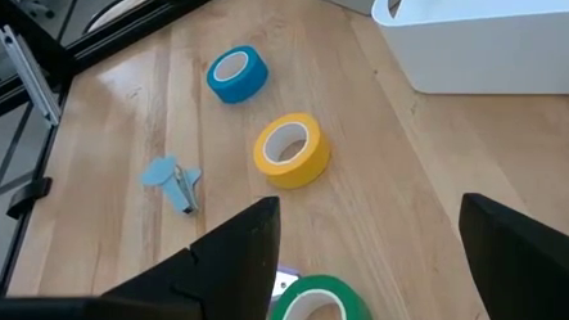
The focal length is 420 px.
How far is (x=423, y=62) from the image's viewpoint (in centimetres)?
30.1

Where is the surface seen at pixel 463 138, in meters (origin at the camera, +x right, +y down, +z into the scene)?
(0.133, -0.016, 0.296)

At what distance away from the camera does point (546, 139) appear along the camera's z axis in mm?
264

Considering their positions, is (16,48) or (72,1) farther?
(72,1)

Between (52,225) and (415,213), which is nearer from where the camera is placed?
(415,213)

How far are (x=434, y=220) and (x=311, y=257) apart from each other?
9.1 cm

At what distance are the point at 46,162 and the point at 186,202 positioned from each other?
292mm

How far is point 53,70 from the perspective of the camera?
66.7 centimetres

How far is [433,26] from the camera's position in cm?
26.5

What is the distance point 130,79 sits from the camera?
0.596 meters

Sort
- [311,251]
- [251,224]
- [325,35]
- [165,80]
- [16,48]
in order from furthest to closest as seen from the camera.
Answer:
1. [16,48]
2. [165,80]
3. [325,35]
4. [311,251]
5. [251,224]

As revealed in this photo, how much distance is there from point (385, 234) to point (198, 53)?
37.1cm

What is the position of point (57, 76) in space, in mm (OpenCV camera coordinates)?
(-347, -130, 673)

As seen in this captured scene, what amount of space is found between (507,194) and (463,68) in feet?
0.315

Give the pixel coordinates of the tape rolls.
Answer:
[294,148]

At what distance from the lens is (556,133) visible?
263 mm

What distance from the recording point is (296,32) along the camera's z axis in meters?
0.473

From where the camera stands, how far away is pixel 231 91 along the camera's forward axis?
0.437 meters
